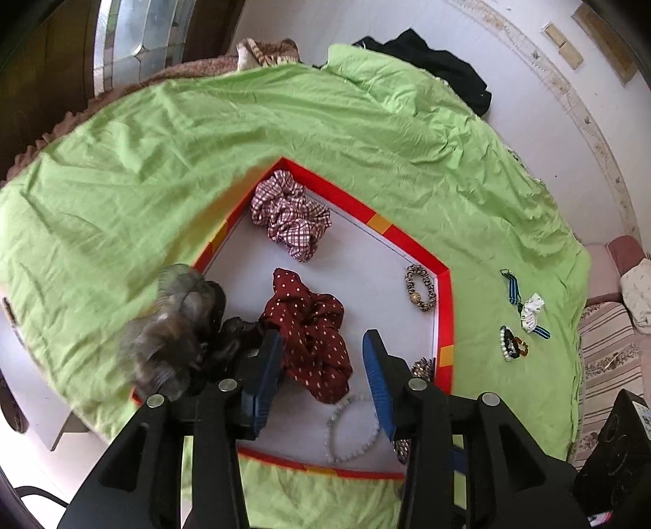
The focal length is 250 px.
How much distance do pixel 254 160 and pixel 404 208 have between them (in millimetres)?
240

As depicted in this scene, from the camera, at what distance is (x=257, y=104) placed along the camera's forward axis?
34.3 centimetres

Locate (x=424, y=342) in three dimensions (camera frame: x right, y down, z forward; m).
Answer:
(0.115, 0.081, 0.263)

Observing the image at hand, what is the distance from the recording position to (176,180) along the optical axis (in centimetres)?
20.2

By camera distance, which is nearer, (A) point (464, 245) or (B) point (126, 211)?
(B) point (126, 211)

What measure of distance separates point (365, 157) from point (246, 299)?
12.57 inches

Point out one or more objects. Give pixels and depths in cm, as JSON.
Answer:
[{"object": "pearl clip", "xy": [512, 344], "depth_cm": 35.0}, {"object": "red scrunchie", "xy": [313, 333], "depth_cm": 17.1}, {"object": "tray", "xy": [445, 300], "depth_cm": 29.5}, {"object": "green sheet", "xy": [285, 121], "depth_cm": 34.8}, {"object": "striped ribbon clip", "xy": [526, 305], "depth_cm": 41.0}]

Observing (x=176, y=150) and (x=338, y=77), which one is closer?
(x=176, y=150)

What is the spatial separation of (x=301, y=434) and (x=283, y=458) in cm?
2.4

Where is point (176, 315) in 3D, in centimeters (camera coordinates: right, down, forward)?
(-7.6, 2.2, 11.1)

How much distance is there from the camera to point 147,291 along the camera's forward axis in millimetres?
156

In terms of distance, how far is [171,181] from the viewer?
0.20m

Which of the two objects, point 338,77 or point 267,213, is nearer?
point 267,213

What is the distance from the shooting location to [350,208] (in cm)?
28.6

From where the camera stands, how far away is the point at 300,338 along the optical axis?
154 millimetres

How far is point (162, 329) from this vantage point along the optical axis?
0.344 ft

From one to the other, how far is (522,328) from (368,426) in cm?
46.4

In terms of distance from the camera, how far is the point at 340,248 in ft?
0.87
